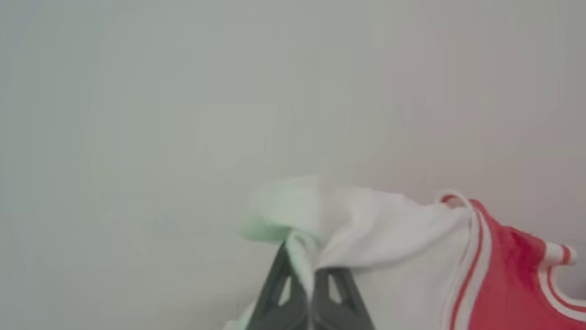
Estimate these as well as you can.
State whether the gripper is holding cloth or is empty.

Holding cloth

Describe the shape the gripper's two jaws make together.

The two jaws slant towards each other, narrowing to a point at the top.

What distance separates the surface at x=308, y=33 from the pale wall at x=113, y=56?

Straight line: 0.081 meters.

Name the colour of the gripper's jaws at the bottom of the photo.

Dark grey

